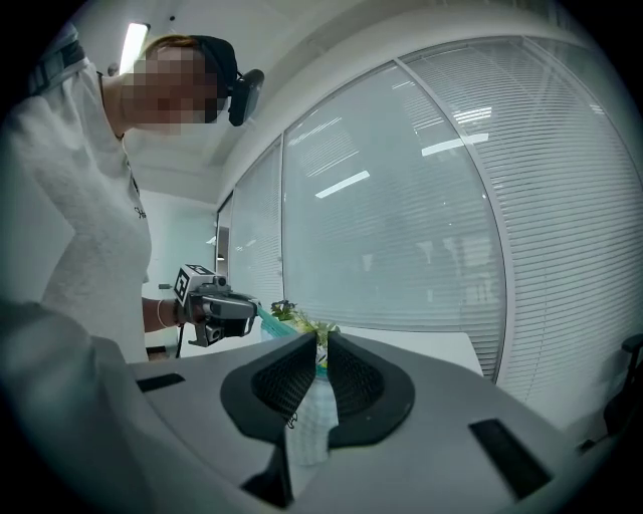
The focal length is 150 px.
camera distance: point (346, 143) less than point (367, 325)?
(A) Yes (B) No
(B)

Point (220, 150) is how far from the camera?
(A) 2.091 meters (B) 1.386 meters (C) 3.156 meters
(A)

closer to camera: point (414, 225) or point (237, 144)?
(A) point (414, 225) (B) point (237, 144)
(A)

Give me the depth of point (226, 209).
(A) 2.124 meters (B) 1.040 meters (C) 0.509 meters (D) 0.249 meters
(A)

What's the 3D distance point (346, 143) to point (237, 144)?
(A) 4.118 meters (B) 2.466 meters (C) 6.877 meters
(B)

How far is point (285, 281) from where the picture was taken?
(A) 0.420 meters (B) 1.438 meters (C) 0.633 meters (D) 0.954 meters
(D)

